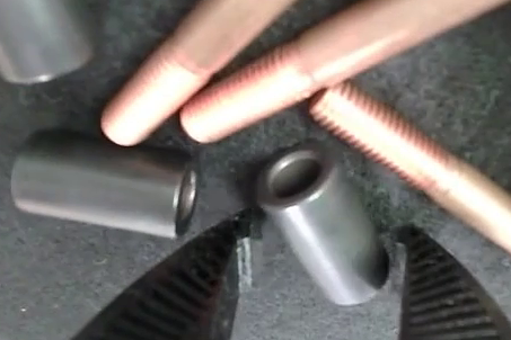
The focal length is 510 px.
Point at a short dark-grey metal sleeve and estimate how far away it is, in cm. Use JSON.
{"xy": [305, 193], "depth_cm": 11.7}
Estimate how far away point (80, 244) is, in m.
0.15
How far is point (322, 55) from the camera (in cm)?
9.8
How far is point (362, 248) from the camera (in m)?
0.13
